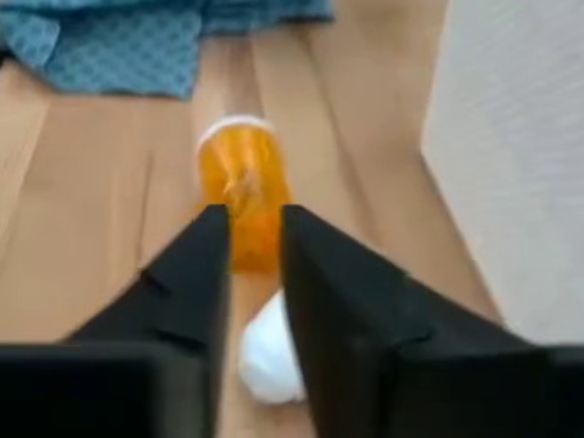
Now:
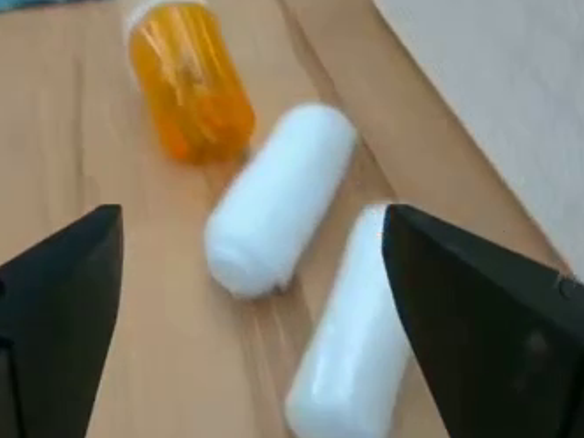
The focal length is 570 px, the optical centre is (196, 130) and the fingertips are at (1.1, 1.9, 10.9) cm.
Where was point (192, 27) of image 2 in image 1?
[257, 150]
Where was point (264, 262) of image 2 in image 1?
[287, 375]
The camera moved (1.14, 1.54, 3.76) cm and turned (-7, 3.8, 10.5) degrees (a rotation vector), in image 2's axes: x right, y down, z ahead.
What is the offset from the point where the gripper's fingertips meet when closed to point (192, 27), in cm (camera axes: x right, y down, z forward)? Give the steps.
Same point in image 1: (257, 150)
Lens distortion: small
With the camera's turn undone = (257, 150) rotated by (7, -3.8, -10.5) degrees = (216, 73)
Shift in y = 73 - 27 = 46 px
Pixels from centre = 73 - 130 = -57 px
Depth = (focal length · move down - pixels from centre · move ahead) / shift = (570 · 1.54 - (-57) · 3.76) / 46 = (877.8 - (-214.32)) / 46 = 1092.12 / 46 = 23.7 cm
Right of the camera = (x - centre x) · depth / focal length = (192 - 196) · 23.7 / 570 = -0.2 cm
Down from the camera = (y - centre y) · depth / focal length = (27 - 130) · 23.7 / 570 = -4.3 cm
From the fingertips = (right, down, depth) - fingertips = (-0.2, -4.3, 23.7) - (1.1, 1.9, 10.9) = (-1.3, -6.2, 12.8) cm
Is that point where the fingertips would close? no
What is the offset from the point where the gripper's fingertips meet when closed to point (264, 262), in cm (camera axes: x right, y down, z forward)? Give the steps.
Same point in image 1: (287, 375)
Lens distortion: small
With the camera's turn undone = (287, 375) rotated by (7, -3.8, -10.5) degrees = (280, 279)
Shift in y = 279 - 262 = 17 px
Pixels from centre = 279 - 130 = 149 px
Depth = (focal length · move down - pixels from centre · move ahead) / shift = (570 · 1.54 - 149 · 3.76) / 17 = (877.8 - 560.24) / 17 = 317.56 / 17 = 18.7 cm
Right of the camera = (x - centre x) · depth / focal length = (264 - 196) · 18.7 / 570 = 2.2 cm
Down from the camera = (y - centre y) · depth / focal length = (262 - 130) · 18.7 / 570 = 4.3 cm
From the fingertips = (right, down, depth) - fingertips = (2.2, 4.3, 18.7) - (1.1, 1.9, 10.9) = (1.1, 2.4, 7.8) cm
Is that point where the fingertips would close? no
